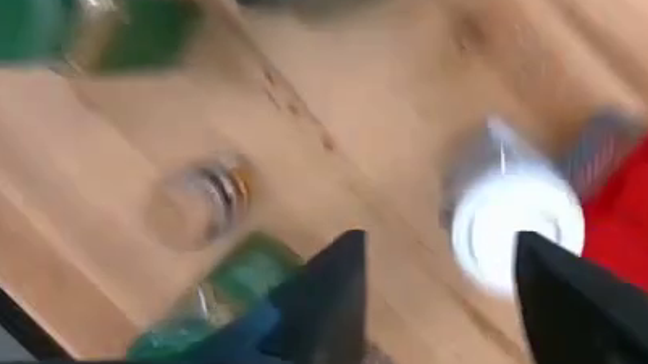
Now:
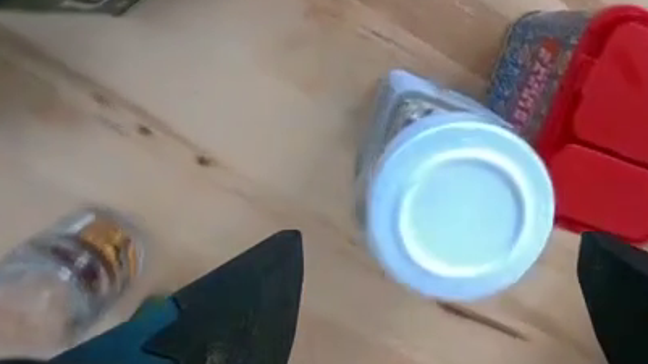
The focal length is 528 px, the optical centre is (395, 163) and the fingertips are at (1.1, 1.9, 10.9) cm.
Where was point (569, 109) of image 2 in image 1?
[616, 189]
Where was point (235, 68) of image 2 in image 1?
[374, 84]
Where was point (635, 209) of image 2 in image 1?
[647, 273]
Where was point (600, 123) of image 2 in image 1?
[637, 205]
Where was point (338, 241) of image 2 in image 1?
[410, 239]
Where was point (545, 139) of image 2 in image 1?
[593, 204]
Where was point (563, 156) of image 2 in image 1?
[602, 219]
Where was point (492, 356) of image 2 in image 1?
out of view
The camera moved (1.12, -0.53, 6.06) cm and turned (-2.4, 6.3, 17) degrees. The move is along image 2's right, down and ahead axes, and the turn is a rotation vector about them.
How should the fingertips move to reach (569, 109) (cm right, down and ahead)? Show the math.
Match in image 1: (616, 189)
Lens distortion: small
Corrected for the turn = (616, 189) rotated by (2.4, -6.3, -17) degrees = (546, 112)
Parallax in x = 546 − 569 = -23 px
Pixels from centre = 546 − 395 = 151 px
Depth = (focal length × move right − pixels from centre × move ahead) ÷ parallax = (528 × 1.12 − 151 × 6.06) ÷ (-23) = (591.36 − 915.06) ÷ (-23) = -323.7 ÷ (-23) = 14.1 cm
Right of the camera = (x − centre x) × depth ÷ focal length = (569 − 395) × 14.1 ÷ 528 = 4.6 cm
Down from the camera = (y − centre y) × depth ÷ focal length = (109 − 163) × 14.1 ÷ 528 = -1.4 cm
From the fingertips = (right, down, depth) − fingertips = (4.6, -1.4, 14.1) − (1.1, 1.9, 10.9) = (3.5, -3.3, 3.2) cm
Is that point where the fingertips would close? no
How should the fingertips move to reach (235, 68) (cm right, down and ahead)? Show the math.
Match in image 1: (374, 84)
Lens distortion: small
Corrected for the turn = (374, 84) rotated by (2.4, -6.3, -17) degrees = (290, 79)
Parallax in x = 290 − 235 = 55 px
Pixels from centre = 290 − 395 = -105 px
Depth = (focal length × move right − pixels from centre × move ahead) ÷ parallax = (528 × 1.12 − (-105) × 6.06) ÷ 55 = (591.36 − (-636.3)) ÷ 55 = 1227.66 ÷ 55 = 22.3 cm
Right of the camera = (x − centre x) × depth ÷ focal length = (235 − 395) × 22.3 ÷ 528 = -6.8 cm
Down from the camera = (y − centre y) × depth ÷ focal length = (68 − 163) × 22.3 ÷ 528 = -4.0 cm
From the fingertips = (right, down, depth) − fingertips = (-6.8, -4.0, 22.3) − (1.1, 1.9, 10.9) = (-7.9, -5.9, 11.4) cm
Is that point where the fingertips would close? no
